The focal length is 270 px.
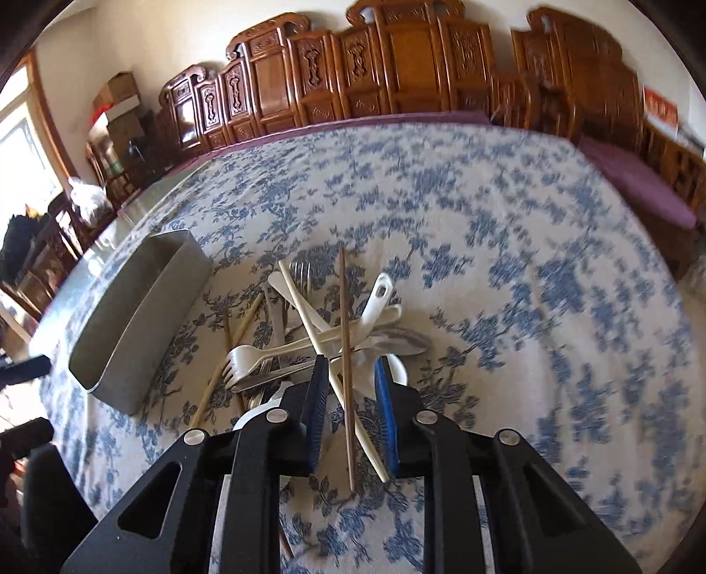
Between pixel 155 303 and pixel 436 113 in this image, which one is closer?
pixel 155 303

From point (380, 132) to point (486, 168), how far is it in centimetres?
26.5

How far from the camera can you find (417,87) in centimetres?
87.8

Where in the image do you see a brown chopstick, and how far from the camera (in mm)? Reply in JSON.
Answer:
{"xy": [345, 335], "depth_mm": 181}

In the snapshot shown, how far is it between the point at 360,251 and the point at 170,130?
6.634 ft

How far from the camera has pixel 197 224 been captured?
15.13 inches

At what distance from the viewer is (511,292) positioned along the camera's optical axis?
0.191m

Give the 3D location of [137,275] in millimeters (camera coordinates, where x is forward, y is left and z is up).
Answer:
(282, 287, 30)

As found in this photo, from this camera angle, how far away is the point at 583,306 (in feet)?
0.540

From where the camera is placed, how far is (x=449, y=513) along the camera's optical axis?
3.9 centimetres

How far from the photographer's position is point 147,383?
0.642ft

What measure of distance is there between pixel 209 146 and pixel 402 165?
5.145 ft

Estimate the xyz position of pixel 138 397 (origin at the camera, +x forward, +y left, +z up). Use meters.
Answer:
(0.184, 0.199, -0.093)

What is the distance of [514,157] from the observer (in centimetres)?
34.2

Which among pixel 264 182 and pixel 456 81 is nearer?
pixel 264 182

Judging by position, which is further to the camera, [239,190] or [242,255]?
[239,190]

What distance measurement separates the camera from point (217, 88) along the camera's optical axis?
42.76 inches

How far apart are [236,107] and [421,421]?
1675mm
